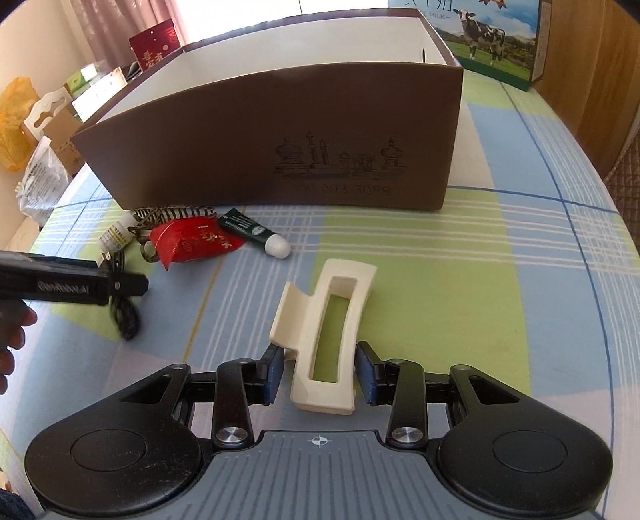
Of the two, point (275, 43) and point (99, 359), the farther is point (275, 43).
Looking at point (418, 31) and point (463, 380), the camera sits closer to point (463, 380).
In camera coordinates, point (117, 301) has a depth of 195mm.
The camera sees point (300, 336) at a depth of 145mm.
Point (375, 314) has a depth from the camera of 183mm.
